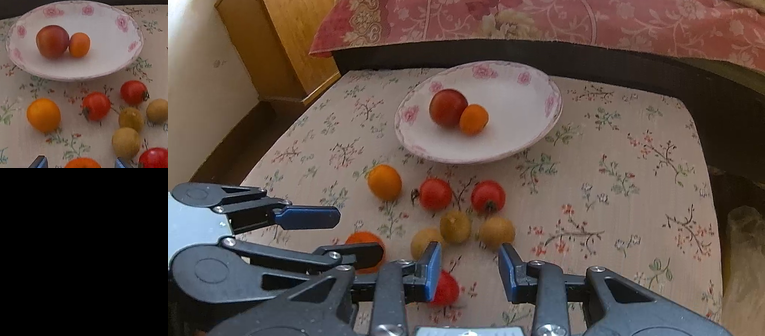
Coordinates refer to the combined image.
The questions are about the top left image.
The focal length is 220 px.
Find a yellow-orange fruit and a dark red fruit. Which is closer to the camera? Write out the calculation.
Yellow-orange fruit: pixel (43, 115), depth ≈ 20.3 cm
Dark red fruit: pixel (52, 41), depth ≈ 25.4 cm
Comparison: 20.3 < 25.4
Closer to the camera: yellow-orange fruit
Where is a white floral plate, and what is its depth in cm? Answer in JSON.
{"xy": [100, 62], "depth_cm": 27.6}
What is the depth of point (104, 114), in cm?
22.2
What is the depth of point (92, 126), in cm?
22.7
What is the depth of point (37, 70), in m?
0.25
